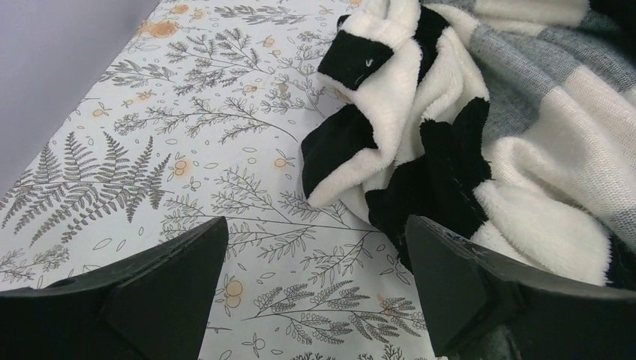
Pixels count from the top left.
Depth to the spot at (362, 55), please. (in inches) 7.2 in
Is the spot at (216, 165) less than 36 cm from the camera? yep
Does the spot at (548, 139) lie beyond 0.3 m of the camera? nope
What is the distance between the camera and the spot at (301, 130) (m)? 0.265 m
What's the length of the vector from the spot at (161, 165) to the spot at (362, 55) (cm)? 17.4 cm
